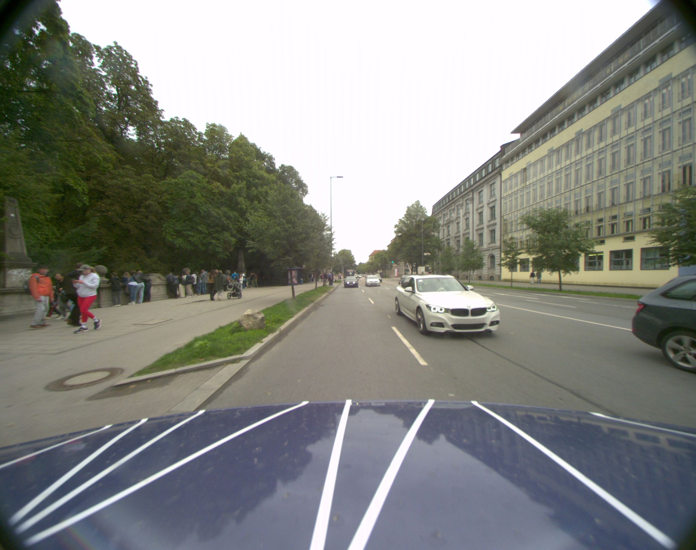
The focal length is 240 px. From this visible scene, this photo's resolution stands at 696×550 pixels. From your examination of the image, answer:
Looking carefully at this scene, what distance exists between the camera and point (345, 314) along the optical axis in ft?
33.9

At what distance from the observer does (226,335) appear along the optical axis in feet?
21.6

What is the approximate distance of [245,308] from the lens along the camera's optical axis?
450 inches

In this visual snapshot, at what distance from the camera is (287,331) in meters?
7.16

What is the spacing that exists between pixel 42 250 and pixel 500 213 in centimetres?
5070

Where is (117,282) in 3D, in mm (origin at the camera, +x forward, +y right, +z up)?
(11399, -10818, -198)

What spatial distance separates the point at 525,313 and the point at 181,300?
17783mm

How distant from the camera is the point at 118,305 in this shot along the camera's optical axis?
11.4 meters

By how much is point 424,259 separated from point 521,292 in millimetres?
39740

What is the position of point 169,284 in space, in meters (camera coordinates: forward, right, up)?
(14.51, -10.67, -0.40)

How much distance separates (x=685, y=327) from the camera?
3.45 meters

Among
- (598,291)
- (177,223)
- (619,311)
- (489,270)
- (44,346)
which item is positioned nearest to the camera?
(619,311)

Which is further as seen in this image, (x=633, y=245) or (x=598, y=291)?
(x=633, y=245)

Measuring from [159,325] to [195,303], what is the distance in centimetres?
648

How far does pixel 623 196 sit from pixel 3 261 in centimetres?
4006

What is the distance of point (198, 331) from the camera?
711cm

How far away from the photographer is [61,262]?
10136 mm

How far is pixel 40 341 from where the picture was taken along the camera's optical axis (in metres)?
5.94

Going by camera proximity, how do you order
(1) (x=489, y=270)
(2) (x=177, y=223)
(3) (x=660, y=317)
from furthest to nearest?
1. (1) (x=489, y=270)
2. (2) (x=177, y=223)
3. (3) (x=660, y=317)

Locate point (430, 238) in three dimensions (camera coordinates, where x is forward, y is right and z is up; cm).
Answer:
(5742, 1902, 910)

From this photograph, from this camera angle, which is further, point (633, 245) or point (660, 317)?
point (633, 245)

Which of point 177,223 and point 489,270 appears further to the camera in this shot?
point 489,270

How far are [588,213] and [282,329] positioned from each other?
34.4 meters
